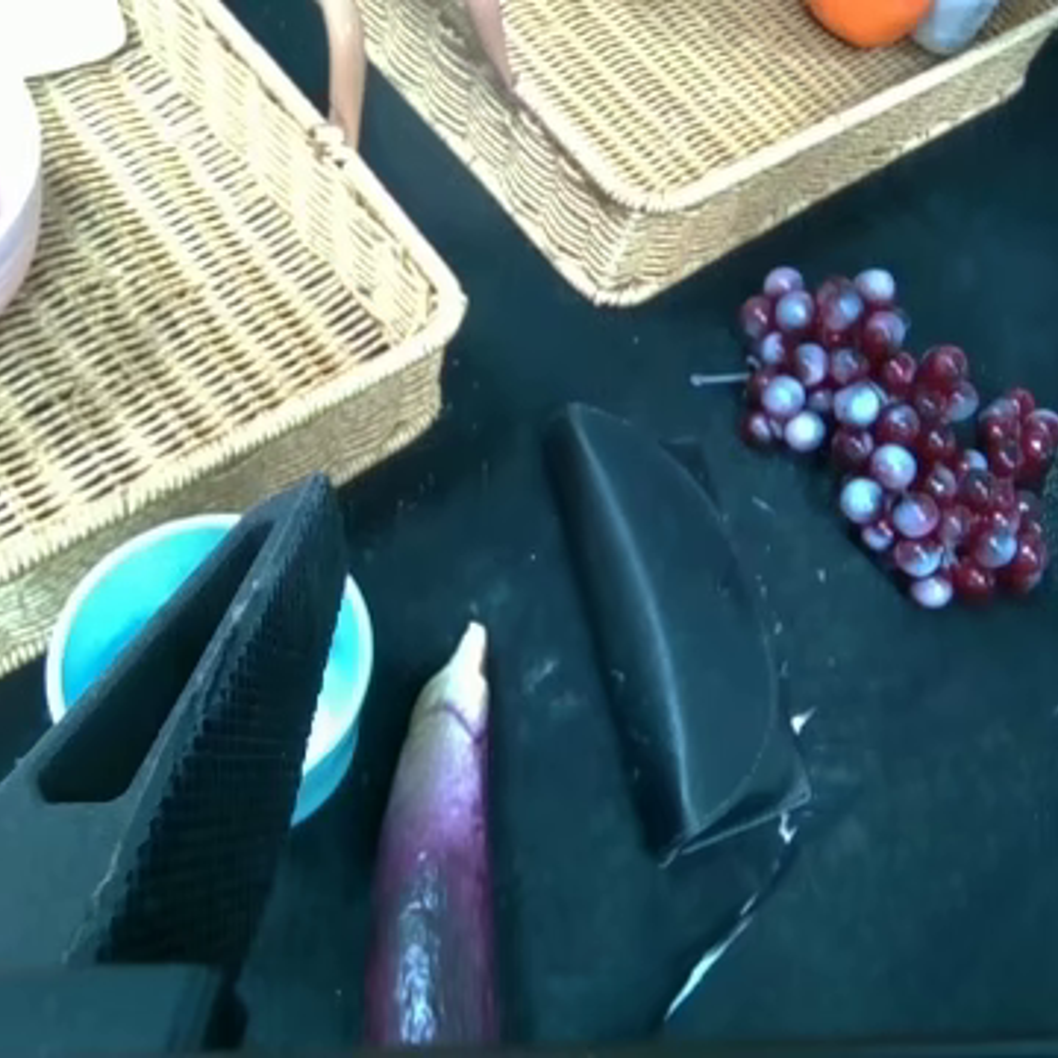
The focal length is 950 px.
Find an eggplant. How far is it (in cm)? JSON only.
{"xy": [430, 853], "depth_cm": 29.2}
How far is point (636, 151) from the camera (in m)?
0.497
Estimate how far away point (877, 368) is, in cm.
42.0
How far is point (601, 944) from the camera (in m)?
0.327
